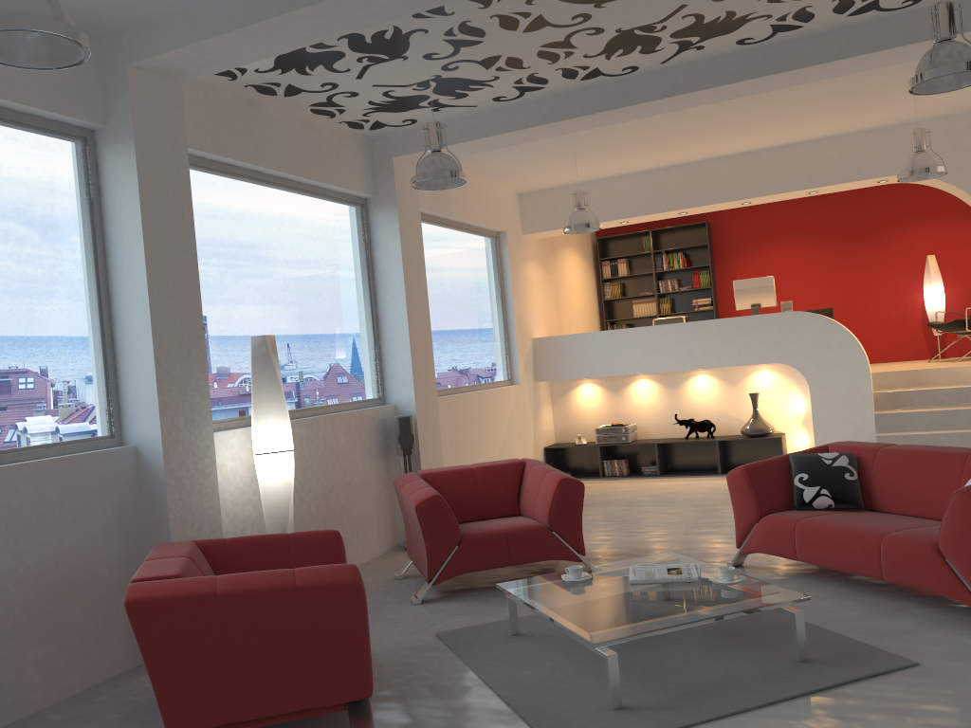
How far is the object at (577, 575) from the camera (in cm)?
445.0
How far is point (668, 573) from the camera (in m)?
4.340
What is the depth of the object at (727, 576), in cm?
415.4
